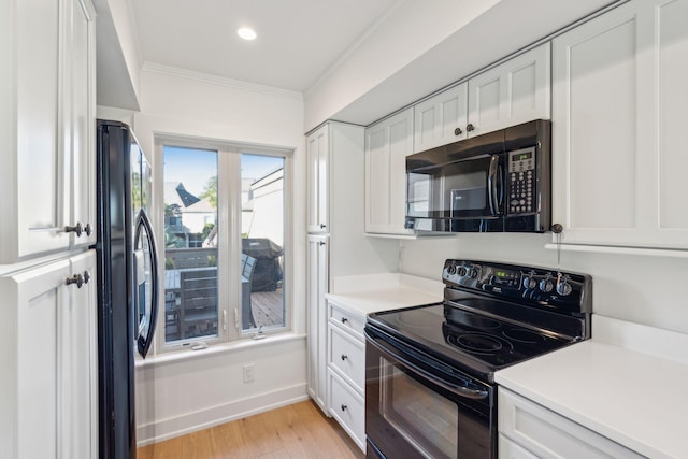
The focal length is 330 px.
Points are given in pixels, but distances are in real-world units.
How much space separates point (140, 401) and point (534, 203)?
255 centimetres

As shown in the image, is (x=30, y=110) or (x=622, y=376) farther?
(x=622, y=376)

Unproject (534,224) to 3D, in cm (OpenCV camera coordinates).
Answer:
(75, -2, 129)

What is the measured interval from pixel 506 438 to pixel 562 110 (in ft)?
3.94

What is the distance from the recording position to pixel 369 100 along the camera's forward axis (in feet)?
6.45

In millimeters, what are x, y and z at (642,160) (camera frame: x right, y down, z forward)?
(972, -224, 1062)

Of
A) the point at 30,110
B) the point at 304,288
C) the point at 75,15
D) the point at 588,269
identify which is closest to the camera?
the point at 30,110

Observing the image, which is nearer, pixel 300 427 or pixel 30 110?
pixel 30 110

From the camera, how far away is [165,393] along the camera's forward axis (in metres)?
2.23

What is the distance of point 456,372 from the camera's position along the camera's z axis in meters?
1.21

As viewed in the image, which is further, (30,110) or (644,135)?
(644,135)

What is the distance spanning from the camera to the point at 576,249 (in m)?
1.22

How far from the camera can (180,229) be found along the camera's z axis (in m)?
2.40

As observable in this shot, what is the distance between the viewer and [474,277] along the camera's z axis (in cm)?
184

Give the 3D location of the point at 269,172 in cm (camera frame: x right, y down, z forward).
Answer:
(-62, -47, 271)

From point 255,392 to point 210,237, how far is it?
49.1 inches

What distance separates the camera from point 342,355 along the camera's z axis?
7.09 ft

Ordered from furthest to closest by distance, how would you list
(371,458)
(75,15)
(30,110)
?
1. (371,458)
2. (75,15)
3. (30,110)

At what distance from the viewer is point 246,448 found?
2.11 m

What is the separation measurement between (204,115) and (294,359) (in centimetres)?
200

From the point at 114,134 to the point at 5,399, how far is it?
98 cm

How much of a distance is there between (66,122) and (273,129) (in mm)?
1794

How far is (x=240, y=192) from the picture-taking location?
258 centimetres
